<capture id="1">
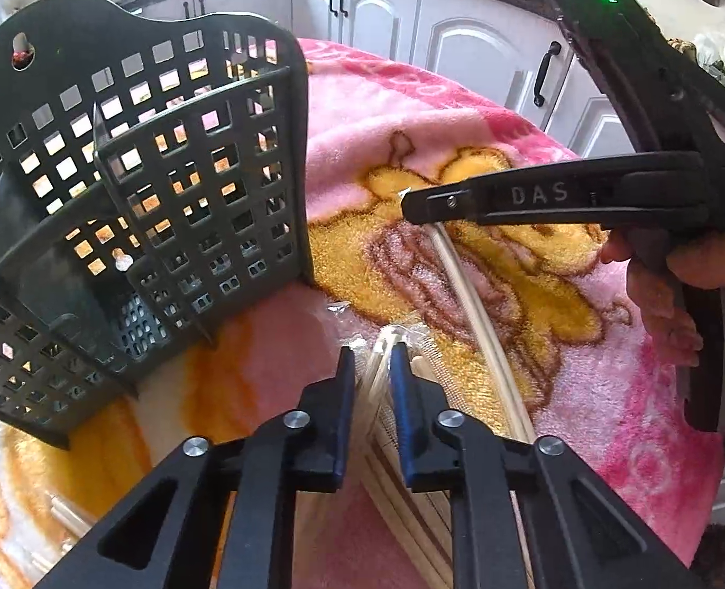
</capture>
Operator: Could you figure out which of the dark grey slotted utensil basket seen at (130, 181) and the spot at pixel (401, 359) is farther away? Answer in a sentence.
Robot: I think the spot at pixel (401, 359).
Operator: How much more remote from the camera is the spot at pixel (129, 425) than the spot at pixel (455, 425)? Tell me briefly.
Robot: 32 mm behind.
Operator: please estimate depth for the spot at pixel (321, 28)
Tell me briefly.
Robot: Roughly 881 mm from the viewpoint.
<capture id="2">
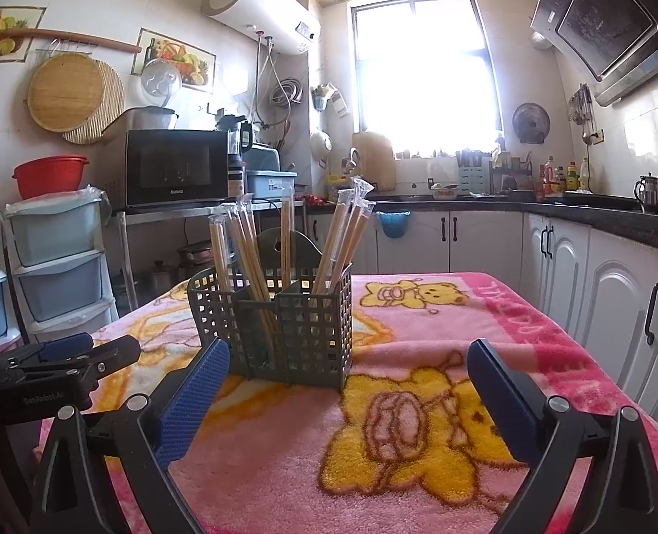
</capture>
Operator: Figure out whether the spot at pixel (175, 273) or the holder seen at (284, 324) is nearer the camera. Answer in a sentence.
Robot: It looks like the holder seen at (284, 324) is nearer.
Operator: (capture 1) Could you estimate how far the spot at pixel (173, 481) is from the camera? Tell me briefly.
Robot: Around 52 mm.
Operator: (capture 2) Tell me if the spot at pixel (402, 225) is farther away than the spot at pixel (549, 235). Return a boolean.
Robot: true
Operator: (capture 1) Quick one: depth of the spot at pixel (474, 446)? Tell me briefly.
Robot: 63 mm or so.
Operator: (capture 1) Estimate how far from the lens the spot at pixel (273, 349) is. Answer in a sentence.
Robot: The camera is 131 mm from the spot at pixel (273, 349).
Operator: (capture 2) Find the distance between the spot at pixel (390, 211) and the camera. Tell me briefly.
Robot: 1582 mm or so.
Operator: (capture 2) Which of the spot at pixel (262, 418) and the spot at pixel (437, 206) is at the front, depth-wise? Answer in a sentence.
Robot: The spot at pixel (262, 418) is the nearer one.
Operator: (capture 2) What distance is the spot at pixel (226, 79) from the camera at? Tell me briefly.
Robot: Roughly 1525 mm.
